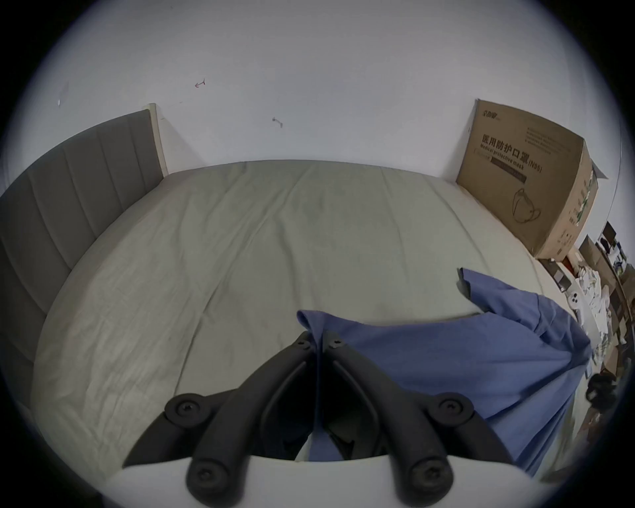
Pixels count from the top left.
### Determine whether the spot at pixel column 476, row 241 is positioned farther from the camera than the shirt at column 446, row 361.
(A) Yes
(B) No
(A)

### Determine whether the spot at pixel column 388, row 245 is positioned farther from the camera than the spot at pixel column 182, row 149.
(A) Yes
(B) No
(B)

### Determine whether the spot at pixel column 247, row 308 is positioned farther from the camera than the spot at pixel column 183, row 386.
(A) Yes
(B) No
(A)

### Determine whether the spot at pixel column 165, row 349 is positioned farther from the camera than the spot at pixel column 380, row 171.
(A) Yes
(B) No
(B)

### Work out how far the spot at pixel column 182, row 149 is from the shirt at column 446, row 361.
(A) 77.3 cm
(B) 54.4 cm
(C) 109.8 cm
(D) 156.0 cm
(C)

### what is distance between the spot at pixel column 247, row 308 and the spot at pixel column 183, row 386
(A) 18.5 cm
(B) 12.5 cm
(B)

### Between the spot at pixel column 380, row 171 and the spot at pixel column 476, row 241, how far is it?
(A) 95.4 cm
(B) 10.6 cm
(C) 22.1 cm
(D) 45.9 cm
(D)

